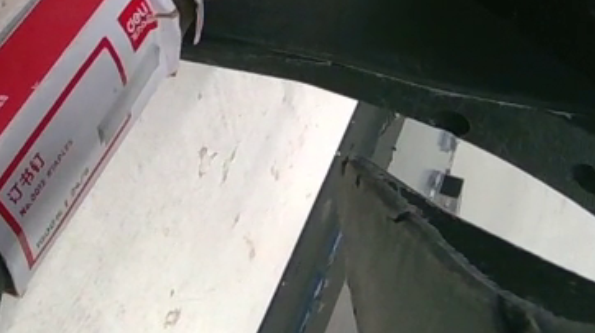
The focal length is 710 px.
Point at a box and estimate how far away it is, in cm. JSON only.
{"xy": [20, 143], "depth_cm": 13.3}
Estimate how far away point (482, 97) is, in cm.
16.0
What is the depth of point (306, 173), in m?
0.368
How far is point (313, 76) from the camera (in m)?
0.180
